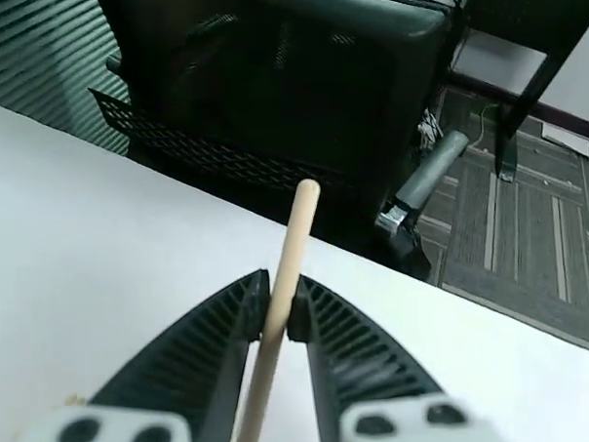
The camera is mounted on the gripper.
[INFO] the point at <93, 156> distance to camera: 43.1 centimetres
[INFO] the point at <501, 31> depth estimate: 141.5 centimetres
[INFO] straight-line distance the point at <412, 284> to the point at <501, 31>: 134.3 centimetres
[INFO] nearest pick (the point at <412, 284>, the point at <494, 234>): the point at <412, 284>
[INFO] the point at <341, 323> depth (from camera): 10.8 centimetres
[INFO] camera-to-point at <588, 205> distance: 156.6 centimetres
